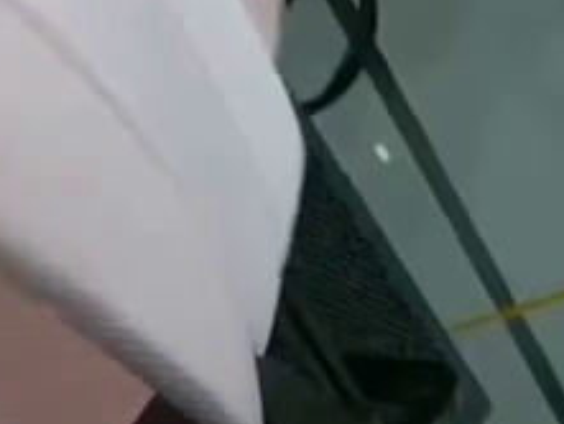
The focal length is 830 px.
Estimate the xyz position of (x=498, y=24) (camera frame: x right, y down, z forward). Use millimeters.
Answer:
(551, -487, 2300)

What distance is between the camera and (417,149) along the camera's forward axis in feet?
6.690

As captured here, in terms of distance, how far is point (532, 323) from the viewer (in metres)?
2.255

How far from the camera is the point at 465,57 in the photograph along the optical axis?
2198mm

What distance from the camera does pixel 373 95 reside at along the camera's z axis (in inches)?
76.87

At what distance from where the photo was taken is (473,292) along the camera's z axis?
213.8 cm

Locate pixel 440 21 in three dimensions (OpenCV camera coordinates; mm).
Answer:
(374, -464, 2136)

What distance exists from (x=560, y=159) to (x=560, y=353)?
537 millimetres

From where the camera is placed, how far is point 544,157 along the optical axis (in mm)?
2399

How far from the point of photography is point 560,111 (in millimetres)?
2465

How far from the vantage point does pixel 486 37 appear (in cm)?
226.1

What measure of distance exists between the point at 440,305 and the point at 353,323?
129.5cm

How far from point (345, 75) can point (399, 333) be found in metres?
0.730

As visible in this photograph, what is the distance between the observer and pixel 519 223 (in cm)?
229.3

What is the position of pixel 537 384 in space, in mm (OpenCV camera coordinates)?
(657, 457, 2283)
